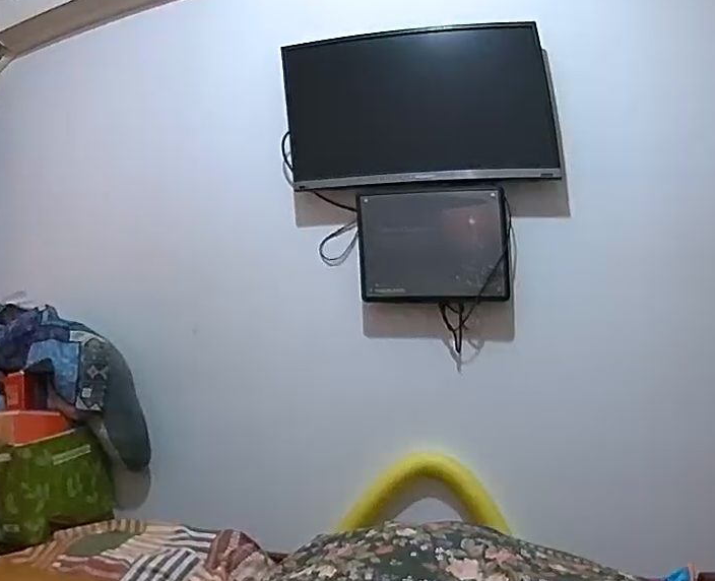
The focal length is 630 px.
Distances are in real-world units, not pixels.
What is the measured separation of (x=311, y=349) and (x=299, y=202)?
1.407 feet

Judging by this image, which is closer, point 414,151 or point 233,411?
point 414,151

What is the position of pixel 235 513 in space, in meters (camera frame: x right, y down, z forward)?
(-0.371, 0.693, 1.842)

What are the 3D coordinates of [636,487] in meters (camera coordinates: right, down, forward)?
(0.816, 0.489, 1.595)

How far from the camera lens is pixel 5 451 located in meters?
1.499

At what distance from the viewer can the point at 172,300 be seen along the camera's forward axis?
6.254 ft

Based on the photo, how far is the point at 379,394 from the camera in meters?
1.759

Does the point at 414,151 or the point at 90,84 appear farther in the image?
the point at 90,84

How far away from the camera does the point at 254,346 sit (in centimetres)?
184.2

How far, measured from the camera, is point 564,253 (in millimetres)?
1657

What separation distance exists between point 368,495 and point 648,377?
0.876 metres

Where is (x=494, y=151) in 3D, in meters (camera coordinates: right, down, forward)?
(0.374, -0.373, 1.626)

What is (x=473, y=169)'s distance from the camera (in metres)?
1.634

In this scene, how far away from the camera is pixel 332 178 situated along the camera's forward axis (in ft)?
5.642

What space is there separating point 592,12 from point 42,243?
1967mm

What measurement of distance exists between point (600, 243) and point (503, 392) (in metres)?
0.495

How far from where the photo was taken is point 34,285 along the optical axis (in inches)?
79.62

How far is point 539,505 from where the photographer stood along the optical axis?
1653 mm

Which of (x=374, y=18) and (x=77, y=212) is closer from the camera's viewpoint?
(x=374, y=18)

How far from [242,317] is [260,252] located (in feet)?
0.666

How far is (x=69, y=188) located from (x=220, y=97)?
2.073ft
